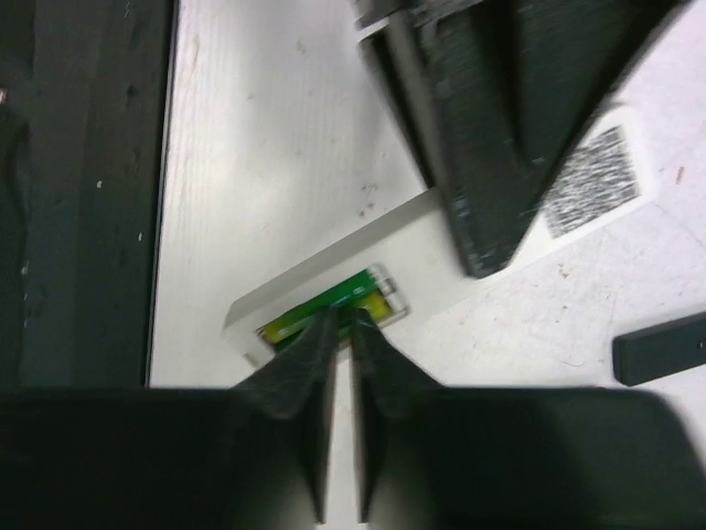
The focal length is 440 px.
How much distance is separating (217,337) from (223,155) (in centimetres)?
10.8

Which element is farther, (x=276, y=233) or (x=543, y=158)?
(x=276, y=233)

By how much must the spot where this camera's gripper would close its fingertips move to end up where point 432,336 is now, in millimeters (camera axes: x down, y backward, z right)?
(30, -142, 58)

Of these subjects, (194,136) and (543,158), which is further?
(194,136)

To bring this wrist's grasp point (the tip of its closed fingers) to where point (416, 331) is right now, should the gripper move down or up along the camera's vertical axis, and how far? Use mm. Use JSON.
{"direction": "down", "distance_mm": 27}

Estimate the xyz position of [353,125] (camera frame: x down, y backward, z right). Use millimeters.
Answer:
(-82, -258, 2)

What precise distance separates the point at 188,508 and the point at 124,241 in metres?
0.25

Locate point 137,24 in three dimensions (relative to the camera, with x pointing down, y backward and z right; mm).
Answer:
(-126, -227, -113)

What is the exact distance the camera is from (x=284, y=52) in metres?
0.24

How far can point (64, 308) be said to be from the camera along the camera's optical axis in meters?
0.24

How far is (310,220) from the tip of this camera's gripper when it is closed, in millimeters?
123

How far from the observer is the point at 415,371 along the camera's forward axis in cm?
9.0

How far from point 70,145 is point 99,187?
0.083ft

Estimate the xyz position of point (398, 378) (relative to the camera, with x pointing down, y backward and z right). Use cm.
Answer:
(2.3, -8.5, 0.9)

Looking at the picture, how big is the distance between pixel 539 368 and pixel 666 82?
0.711 ft

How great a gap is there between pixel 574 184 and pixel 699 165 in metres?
0.26

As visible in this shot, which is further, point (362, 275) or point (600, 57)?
point (362, 275)

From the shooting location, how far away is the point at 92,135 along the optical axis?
0.23m

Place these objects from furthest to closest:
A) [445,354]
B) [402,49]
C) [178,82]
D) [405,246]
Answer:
[445,354] > [178,82] > [405,246] > [402,49]

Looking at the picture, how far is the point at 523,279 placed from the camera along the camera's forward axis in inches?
11.75

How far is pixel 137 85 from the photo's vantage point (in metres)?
0.23

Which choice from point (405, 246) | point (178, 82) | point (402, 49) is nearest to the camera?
point (402, 49)

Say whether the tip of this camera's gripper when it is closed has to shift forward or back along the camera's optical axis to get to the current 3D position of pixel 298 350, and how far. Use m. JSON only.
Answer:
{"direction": "back", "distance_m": 0.047}

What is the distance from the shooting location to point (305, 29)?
0.799ft

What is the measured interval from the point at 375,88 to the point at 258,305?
6.68 inches

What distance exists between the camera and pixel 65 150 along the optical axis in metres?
0.23

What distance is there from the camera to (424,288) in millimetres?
141
